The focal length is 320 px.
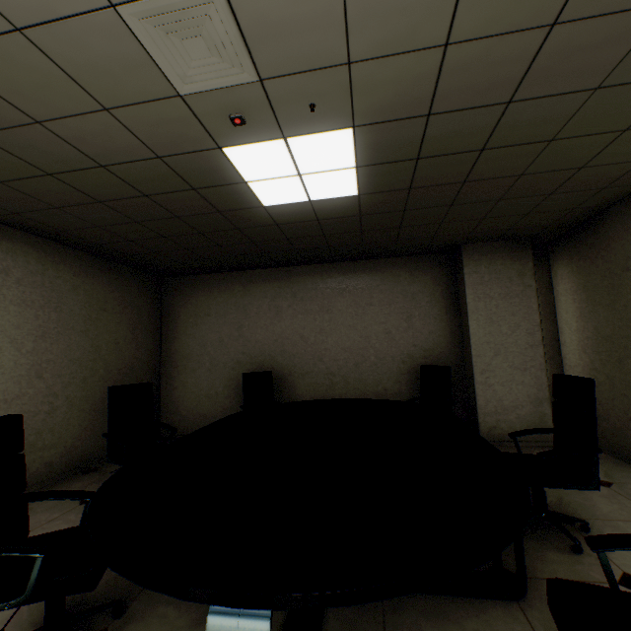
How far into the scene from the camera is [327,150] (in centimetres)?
245

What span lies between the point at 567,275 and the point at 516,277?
67 cm

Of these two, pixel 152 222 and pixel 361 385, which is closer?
pixel 152 222

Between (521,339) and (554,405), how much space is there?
7.20 feet

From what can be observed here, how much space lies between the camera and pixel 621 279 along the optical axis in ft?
11.9

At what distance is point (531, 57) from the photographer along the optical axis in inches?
67.9

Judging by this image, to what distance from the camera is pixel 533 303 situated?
4.64 m

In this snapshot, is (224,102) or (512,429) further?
(512,429)

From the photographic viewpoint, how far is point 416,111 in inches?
82.2

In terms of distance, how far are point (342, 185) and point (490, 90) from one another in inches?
52.9

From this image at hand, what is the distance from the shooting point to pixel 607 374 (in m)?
3.91

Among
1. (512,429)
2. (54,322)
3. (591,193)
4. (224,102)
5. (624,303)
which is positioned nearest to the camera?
(224,102)

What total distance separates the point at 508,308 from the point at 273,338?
3.79 meters

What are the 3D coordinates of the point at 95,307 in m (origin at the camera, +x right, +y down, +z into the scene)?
(-3.22, -0.12, 4.62)

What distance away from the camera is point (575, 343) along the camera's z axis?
4.50 metres

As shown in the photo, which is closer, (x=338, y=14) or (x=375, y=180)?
(x=338, y=14)

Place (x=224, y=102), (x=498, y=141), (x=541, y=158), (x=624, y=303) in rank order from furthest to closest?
(x=624, y=303)
(x=541, y=158)
(x=498, y=141)
(x=224, y=102)

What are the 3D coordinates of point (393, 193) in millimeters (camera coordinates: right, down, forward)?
(792, -1230, 3188)

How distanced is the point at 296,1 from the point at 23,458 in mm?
2747

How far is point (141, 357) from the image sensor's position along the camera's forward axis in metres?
5.49

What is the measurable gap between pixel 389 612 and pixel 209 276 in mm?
5450

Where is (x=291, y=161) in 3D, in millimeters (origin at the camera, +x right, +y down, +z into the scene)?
(-197, -1256, 2568)

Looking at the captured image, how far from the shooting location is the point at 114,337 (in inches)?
194
